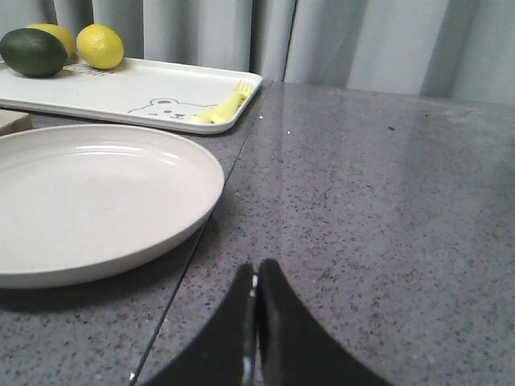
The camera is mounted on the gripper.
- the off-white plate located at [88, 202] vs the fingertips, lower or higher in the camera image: higher
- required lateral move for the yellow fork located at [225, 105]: left
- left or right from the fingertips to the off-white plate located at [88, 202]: left
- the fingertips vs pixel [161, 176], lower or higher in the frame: lower
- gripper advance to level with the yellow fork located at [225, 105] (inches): 14.9
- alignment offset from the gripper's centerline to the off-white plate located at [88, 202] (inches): 4.8 left, 1.6 down
